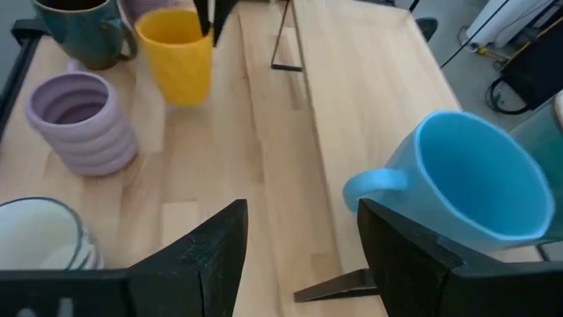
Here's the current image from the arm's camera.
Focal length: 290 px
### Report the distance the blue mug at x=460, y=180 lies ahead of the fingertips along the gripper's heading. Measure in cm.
That'd be 10.3 cm.

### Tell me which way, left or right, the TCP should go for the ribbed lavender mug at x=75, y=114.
Left.

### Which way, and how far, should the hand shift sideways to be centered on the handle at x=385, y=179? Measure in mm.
From here, 52 mm to the right.

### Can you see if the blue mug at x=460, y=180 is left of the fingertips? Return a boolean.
false

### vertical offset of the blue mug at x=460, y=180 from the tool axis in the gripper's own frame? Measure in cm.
Shift 3.5 cm down.

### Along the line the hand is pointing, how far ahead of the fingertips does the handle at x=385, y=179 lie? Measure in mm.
56 mm in the pointing direction.

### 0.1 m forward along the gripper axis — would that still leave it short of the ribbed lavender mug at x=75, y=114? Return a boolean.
true

